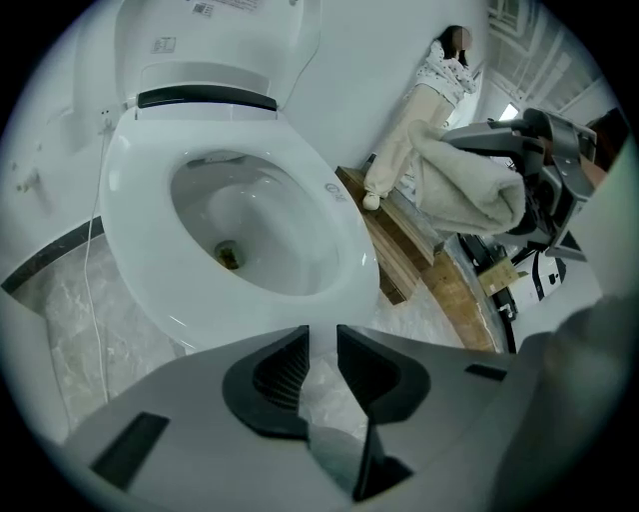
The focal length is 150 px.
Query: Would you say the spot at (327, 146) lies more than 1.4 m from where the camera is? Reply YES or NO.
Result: NO
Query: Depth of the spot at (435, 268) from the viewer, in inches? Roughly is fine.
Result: roughly 40 in
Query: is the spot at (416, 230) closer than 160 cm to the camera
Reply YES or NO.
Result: YES
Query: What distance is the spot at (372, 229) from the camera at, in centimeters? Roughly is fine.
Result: roughly 95 cm
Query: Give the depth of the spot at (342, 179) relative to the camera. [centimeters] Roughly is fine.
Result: roughly 111 cm
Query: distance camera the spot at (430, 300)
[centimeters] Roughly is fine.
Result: roughly 103 cm
